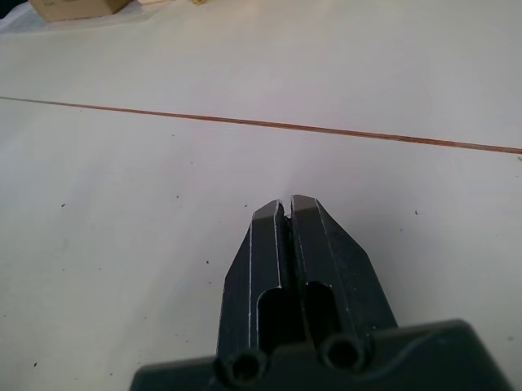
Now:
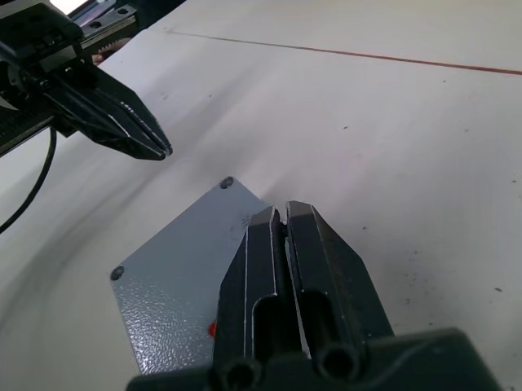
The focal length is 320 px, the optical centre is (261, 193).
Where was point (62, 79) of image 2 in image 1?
out of view
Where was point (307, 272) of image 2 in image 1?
on the gripper
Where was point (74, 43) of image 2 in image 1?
out of view
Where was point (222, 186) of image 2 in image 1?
moved
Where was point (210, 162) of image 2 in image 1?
out of view
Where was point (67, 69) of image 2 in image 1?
out of view
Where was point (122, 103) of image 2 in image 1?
out of view
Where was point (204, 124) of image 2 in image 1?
out of view
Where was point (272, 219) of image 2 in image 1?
on the gripper
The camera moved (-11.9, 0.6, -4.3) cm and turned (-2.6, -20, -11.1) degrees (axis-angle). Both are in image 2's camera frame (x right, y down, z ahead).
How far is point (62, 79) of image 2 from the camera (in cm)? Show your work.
Same point in image 1: out of view, so can't triangulate
Depth by eye: about 15.3 cm
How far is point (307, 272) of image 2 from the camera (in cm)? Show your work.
Same point in image 1: it moves with the camera, so can't triangulate
Depth by eye: about 6.6 cm
